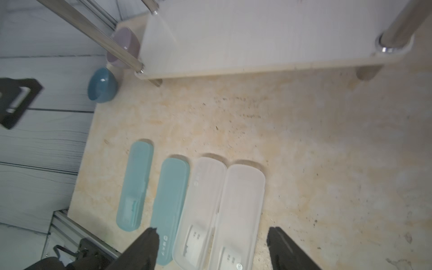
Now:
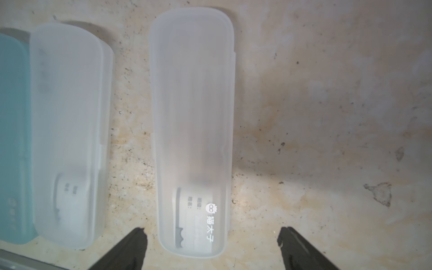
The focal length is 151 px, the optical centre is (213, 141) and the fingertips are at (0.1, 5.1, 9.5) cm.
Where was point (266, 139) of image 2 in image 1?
[304, 217]
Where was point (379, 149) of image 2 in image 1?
[390, 232]
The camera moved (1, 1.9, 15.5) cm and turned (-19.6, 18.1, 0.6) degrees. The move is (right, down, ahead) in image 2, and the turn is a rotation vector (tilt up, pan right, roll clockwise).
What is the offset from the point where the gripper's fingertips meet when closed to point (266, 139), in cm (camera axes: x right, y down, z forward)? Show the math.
Same point in image 1: (304, 217)
Lens distortion: small
Without the rotation = (304, 217) rotated by (19.6, -18.1, -0.6) degrees = (243, 154)
Parallax in x = 243 - 266 = -23 px
Pixels from centre = 243 - 213 = 30 px
Depth = (focal length · move right - pixels from centre · move ahead) / parallax = (151 · 1 - 30 · 15.5) / (-23) = (151 - 465) / (-23) = -314 / (-23) = 13.7 cm
Right of the camera = (x - centre x) · depth / focal length = (266 - 213) · 13.7 / 151 = 4.8 cm
Down from the camera = (y - centre y) · depth / focal length = (139 - 141) · 13.7 / 151 = -0.2 cm
From the fingertips = (right, down, depth) - fingertips = (4.8, -0.2, 13.7) - (0.1, 5.1, 9.5) = (4.7, -5.3, 4.2) cm
Between the fingers? no
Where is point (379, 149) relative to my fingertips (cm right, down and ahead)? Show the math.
Same point in image 1: (390, 232)
Lens distortion: small
Without the rotation = (390, 232) rotated by (19.6, -18.1, -0.6) degrees = (295, 158)
Parallax in x = 295 - 379 = -84 px
Pixels from centre = 295 - 213 = 82 px
Depth = (focal length · move right - pixels from centre · move ahead) / parallax = (151 · 1 - 82 · 15.5) / (-84) = (151 - 1271) / (-84) = -1120 / (-84) = 13.3 cm
Right of the camera = (x - centre x) · depth / focal length = (379 - 213) · 13.3 / 151 = 14.6 cm
Down from the camera = (y - centre y) · depth / focal length = (149 - 141) · 13.3 / 151 = 0.7 cm
From the fingertips = (right, down, depth) - fingertips = (14.6, 0.7, 13.3) - (0.1, 5.1, 9.5) = (14.5, -4.4, 3.8) cm
Between the fingers? no
